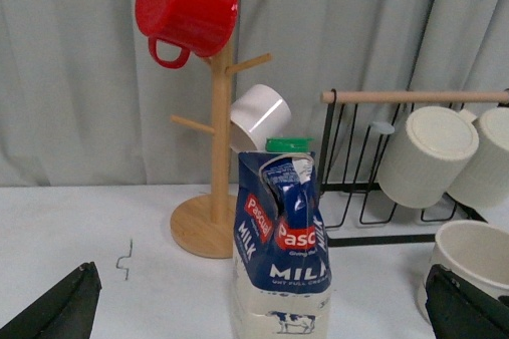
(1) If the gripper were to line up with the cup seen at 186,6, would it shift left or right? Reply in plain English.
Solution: To line up with the cup seen at 186,6, the gripper must shift left.
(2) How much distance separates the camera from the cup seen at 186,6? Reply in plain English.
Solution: The camera sees the cup seen at 186,6 at a depth of 33.2 cm.
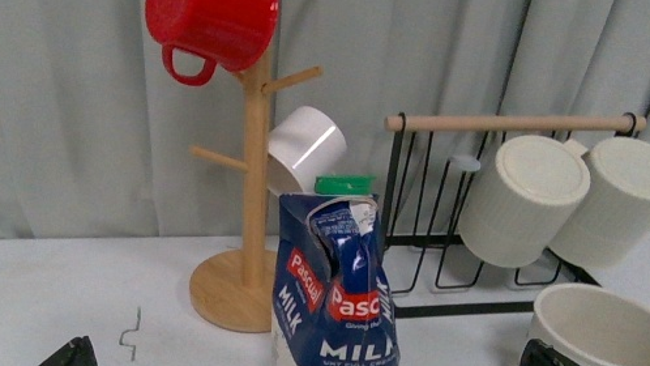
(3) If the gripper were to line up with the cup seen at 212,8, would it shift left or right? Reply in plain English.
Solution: To line up with the cup seen at 212,8, the gripper must shift left.
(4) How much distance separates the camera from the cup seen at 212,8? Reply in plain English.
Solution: The camera sees the cup seen at 212,8 at a depth of 33.4 cm.
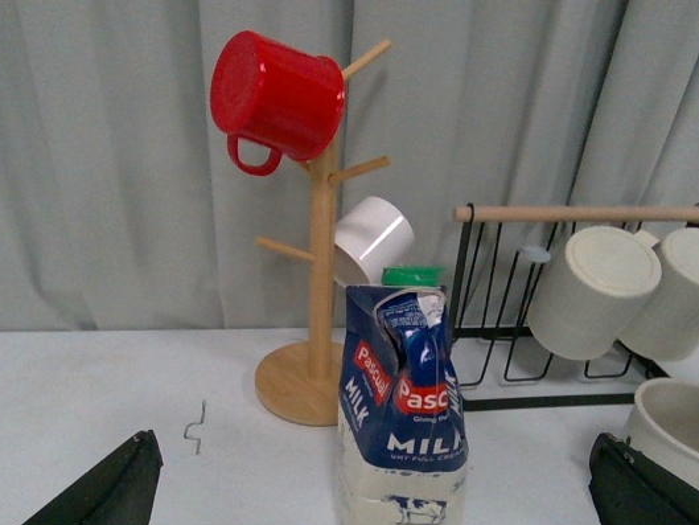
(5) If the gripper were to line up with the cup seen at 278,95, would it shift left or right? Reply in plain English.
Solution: To line up with the cup seen at 278,95, the gripper must shift left.
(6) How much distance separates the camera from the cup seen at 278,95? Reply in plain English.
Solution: The camera sees the cup seen at 278,95 at a depth of 33.3 cm.
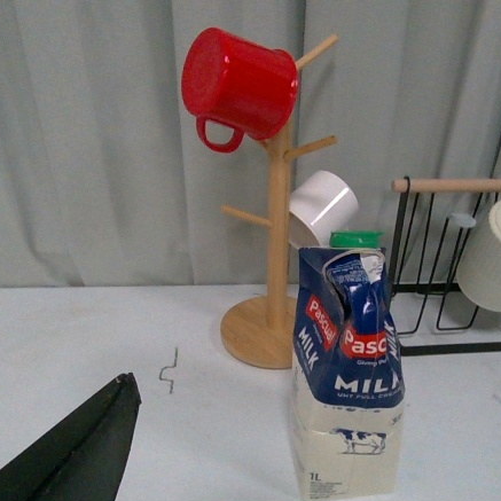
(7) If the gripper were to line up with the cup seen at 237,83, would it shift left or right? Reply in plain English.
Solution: To line up with the cup seen at 237,83, the gripper must shift left.
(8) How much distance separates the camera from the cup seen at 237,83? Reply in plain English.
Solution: The camera sees the cup seen at 237,83 at a depth of 33.3 cm.
